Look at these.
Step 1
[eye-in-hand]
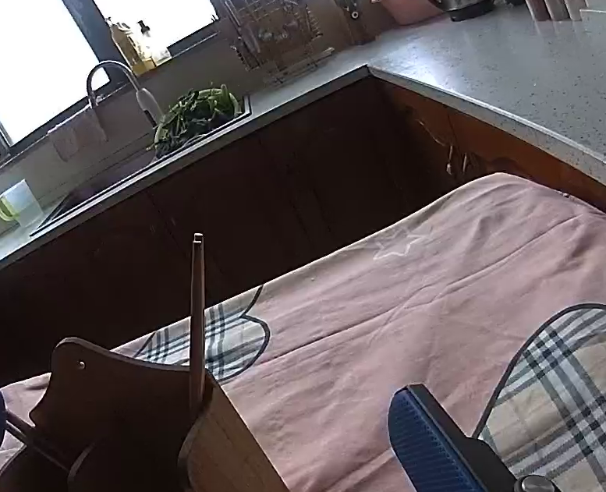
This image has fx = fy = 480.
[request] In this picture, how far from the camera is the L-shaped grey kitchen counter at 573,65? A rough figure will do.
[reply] 0.6 meters
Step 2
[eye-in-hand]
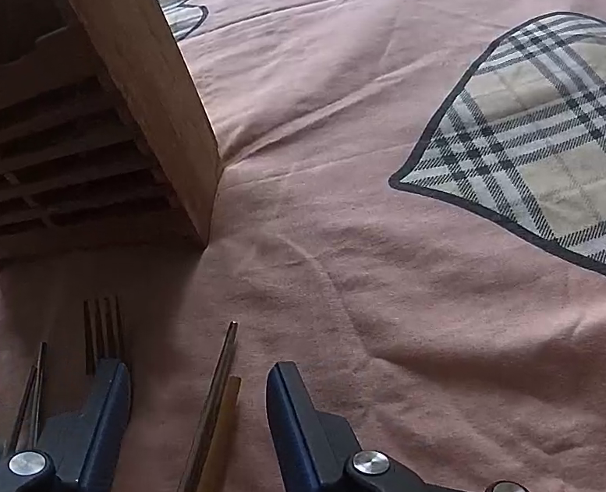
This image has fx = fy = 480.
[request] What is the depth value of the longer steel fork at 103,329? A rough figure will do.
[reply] 0.2 meters
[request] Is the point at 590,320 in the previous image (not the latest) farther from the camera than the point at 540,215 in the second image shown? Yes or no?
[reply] yes
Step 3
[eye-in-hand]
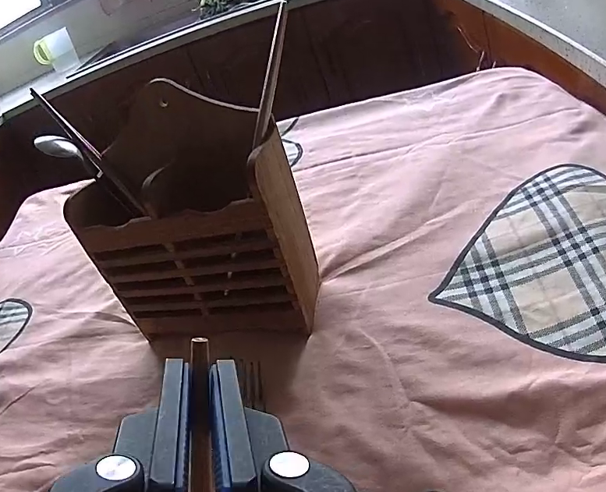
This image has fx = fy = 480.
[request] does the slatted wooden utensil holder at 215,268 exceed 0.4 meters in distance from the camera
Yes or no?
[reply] no
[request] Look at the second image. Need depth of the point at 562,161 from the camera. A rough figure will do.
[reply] 0.2 meters
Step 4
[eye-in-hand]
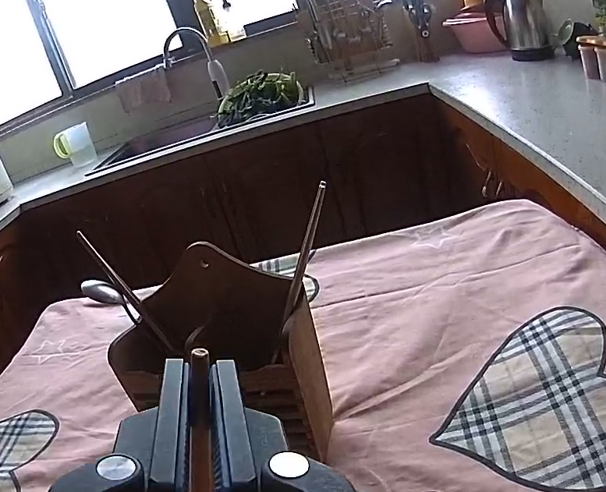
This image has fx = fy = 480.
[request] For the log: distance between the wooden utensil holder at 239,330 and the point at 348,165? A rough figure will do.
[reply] 1.1 meters
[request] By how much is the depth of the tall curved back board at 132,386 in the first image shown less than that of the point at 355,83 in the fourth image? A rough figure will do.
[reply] 1.3 meters
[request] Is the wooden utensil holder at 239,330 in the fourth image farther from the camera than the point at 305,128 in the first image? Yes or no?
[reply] no
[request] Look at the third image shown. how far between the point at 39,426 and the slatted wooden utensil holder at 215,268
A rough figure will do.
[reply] 0.2 meters
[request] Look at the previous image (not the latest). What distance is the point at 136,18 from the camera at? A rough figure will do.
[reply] 1.7 meters
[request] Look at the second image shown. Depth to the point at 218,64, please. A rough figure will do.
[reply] 0.3 meters
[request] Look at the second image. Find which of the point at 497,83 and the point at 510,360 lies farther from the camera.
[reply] the point at 497,83
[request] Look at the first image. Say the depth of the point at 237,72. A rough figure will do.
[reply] 1.7 meters
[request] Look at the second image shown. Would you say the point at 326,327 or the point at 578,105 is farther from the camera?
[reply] the point at 578,105
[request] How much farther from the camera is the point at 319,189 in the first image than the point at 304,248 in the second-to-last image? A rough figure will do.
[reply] 1.0 meters
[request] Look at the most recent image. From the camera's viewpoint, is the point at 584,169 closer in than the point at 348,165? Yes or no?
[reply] yes
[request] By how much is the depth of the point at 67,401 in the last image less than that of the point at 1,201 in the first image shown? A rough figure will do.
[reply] 1.0 meters
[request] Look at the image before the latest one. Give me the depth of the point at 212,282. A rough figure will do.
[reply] 0.3 meters
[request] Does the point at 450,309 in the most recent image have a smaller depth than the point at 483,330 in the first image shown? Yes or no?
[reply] no
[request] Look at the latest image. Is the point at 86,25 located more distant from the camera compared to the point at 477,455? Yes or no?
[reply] yes
